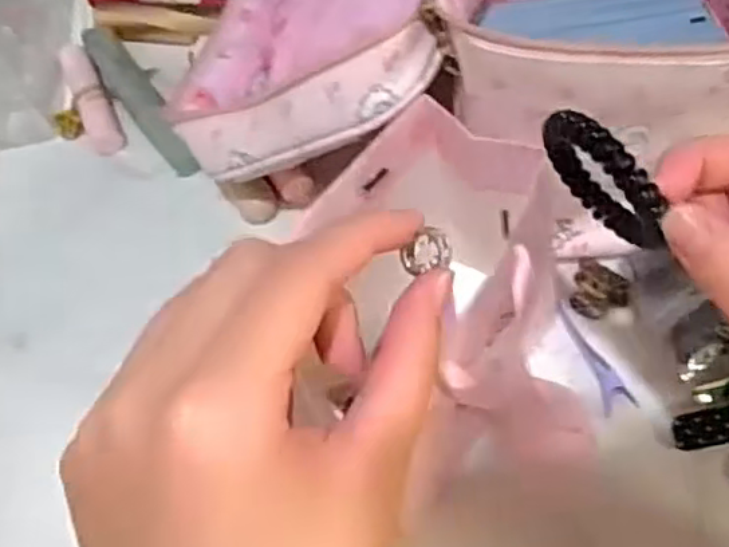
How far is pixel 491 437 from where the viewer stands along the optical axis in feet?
1.071

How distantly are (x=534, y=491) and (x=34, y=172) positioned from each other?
0.328 meters

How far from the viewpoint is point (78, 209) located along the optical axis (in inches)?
18.68

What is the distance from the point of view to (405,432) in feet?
0.690

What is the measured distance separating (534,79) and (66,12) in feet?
1.221

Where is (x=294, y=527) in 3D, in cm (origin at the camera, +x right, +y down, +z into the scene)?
(-1.3, 5.4, 19.3)

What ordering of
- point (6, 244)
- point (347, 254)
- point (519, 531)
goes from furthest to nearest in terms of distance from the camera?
point (6, 244), point (519, 531), point (347, 254)

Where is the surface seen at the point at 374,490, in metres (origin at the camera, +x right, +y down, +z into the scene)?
(0.004, 0.050, 0.205)

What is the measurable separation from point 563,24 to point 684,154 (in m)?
0.196

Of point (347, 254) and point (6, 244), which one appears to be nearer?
point (347, 254)

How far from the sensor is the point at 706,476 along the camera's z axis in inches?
13.31

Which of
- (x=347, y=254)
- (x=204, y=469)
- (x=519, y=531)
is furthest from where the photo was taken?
(x=519, y=531)

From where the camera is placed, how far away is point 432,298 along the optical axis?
21.6 centimetres

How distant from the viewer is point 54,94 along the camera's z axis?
52.0cm

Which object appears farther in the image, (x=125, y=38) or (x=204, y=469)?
(x=125, y=38)

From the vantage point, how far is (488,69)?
12.27 inches

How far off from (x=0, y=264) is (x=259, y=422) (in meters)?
0.322

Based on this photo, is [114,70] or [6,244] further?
[114,70]

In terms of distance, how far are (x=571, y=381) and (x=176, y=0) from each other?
13.50 inches

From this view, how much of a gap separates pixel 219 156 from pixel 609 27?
0.197 meters

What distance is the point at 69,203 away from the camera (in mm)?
477

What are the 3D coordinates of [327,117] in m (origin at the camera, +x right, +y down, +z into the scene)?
(-0.014, -0.064, 0.341)

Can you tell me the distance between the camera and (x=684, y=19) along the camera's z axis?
373 millimetres
